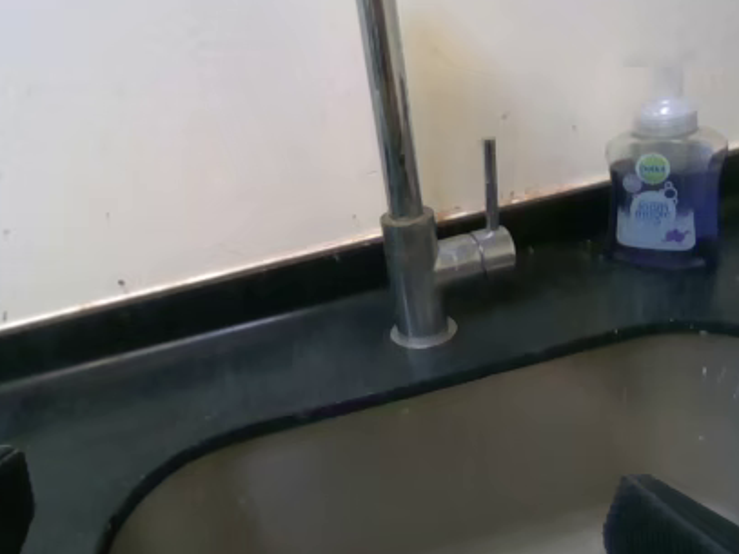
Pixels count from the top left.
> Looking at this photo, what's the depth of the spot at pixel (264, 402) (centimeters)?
38.5
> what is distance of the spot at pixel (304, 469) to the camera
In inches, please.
15.0
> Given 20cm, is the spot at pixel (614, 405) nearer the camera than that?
no
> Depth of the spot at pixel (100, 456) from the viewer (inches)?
14.2
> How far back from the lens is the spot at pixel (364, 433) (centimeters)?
38.2
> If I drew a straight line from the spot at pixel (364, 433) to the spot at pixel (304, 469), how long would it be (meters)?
0.046
